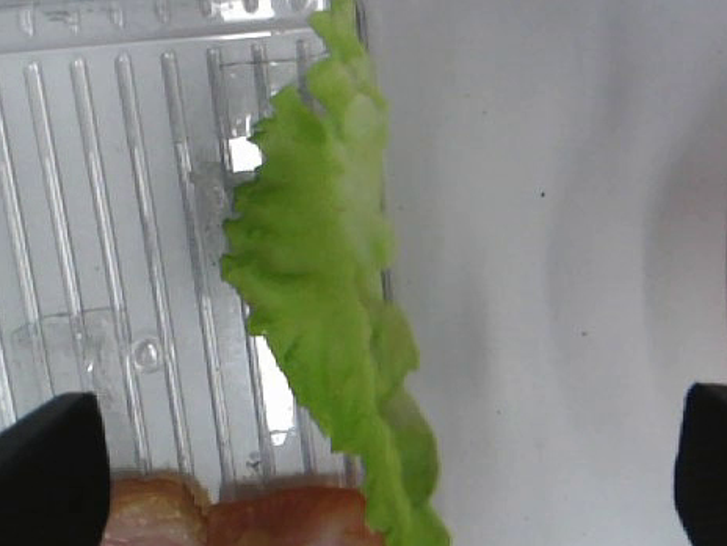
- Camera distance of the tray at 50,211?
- 0.20 metres
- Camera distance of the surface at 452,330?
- 0.21 metres
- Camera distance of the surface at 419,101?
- 0.20 metres
